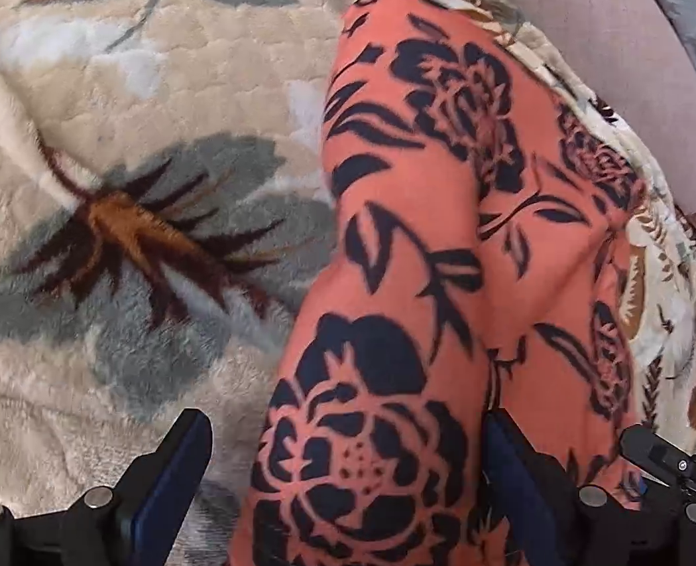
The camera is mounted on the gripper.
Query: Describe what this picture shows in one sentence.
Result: A gripper with two dark jaws is held over a coral fabric printed with dark flowers, lying beside a plush beige blanket with a grey and brown design.
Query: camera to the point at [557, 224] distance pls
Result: About 15.7 centimetres from the camera.
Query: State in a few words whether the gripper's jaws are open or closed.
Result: Open, with jaws apart
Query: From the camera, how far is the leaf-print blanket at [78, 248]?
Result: Roughly 11.6 centimetres from the viewpoint.
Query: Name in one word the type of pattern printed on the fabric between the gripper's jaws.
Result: Floral
